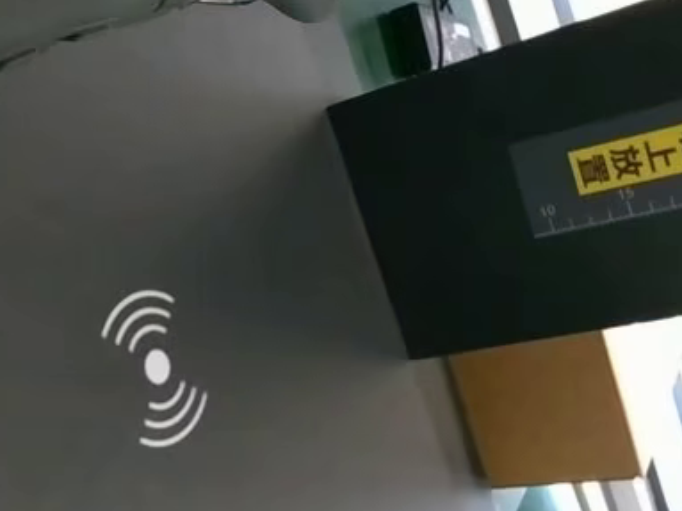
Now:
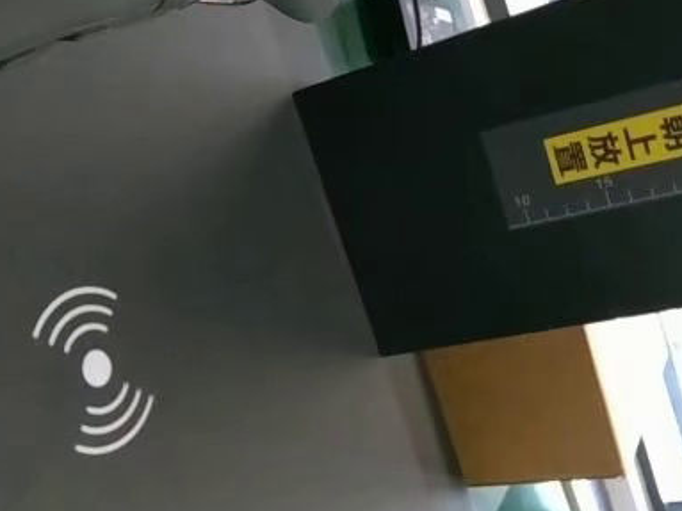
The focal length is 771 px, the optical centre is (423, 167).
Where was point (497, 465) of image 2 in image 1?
[519, 467]
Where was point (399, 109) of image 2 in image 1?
[430, 123]
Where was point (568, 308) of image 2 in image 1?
[590, 313]
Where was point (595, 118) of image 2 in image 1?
[617, 132]
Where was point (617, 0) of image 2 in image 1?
[634, 22]
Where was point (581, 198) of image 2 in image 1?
[604, 208]
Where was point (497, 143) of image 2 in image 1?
[524, 155]
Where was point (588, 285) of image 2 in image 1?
[610, 291]
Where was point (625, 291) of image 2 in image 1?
[645, 296]
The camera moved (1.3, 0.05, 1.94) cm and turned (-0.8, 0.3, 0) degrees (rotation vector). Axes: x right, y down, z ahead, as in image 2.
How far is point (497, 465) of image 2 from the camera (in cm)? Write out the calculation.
In image 1: (519, 467)
Lens distortion: small
Corrected for the turn = (519, 467) rotated by (0.8, -0.3, 0) degrees = (514, 454)
Disparity in x = 514 - 497 = 17 px
Pixels from centre = 514 - 423 = 91 px
Depth = (focal length * move right - pixels from centre * move ahead) / disparity = (771 * 1.3 - 91 * 1.94) / 17 = (1002.3 - 176.54) / 17 = 825.76 / 17 = 48.6 cm
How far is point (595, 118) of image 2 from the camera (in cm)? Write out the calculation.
In image 1: (617, 132)
Lens distortion: small
Corrected for the turn = (617, 132) rotated by (0.8, -0.3, 0) degrees = (613, 121)
Disparity in x = 613 - 595 = 18 px
Pixels from centre = 613 - 423 = 190 px
Depth = (focal length * move right - pixels from centre * move ahead) / disparity = (771 * 1.3 - 190 * 1.94) / 18 = (1002.3 - 368.6) / 18 = 633.7 / 18 = 35.2 cm
